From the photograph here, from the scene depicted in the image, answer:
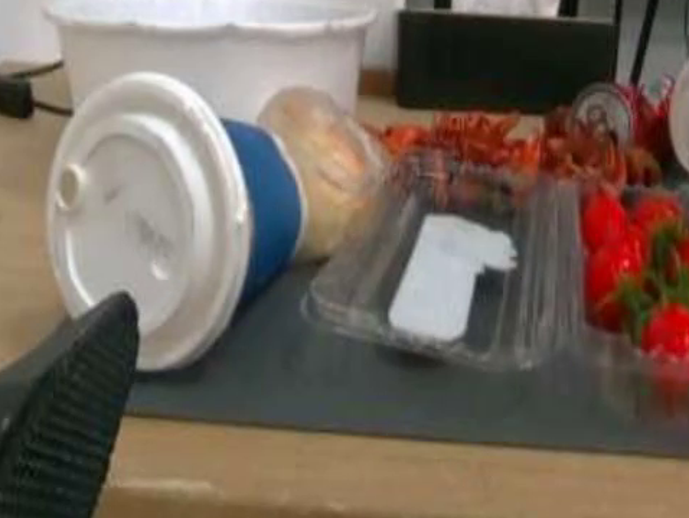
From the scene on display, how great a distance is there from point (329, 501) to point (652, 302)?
0.175 meters

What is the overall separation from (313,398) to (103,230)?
0.095m

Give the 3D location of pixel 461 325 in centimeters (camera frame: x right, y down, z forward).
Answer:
(5.2, 2.2, 30.5)

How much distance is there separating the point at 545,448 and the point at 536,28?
517 millimetres

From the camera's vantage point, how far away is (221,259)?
26.3 centimetres

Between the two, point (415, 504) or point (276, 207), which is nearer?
point (415, 504)

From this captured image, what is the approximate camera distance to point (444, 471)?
0.798 feet

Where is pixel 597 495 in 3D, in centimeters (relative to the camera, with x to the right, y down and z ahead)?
(8.6, 6.0, 23.5)

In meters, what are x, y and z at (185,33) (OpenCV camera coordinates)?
(-0.087, -0.093, 0.390)

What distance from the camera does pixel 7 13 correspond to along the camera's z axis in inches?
33.45

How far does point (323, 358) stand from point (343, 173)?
92mm

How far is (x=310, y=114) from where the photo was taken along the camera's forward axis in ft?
1.221

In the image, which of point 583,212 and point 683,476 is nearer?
point 683,476

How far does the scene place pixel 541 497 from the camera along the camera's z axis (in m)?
0.234

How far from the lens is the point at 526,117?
0.730 metres

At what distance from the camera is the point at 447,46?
2.331 ft

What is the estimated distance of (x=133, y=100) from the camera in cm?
27.1

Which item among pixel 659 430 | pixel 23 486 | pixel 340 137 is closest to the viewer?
pixel 23 486

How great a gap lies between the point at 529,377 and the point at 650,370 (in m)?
0.046

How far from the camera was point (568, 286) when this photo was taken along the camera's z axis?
0.304m

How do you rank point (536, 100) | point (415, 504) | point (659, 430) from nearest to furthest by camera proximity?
point (415, 504) → point (659, 430) → point (536, 100)

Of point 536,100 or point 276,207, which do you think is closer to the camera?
point 276,207

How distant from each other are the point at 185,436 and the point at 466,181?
24.5 cm
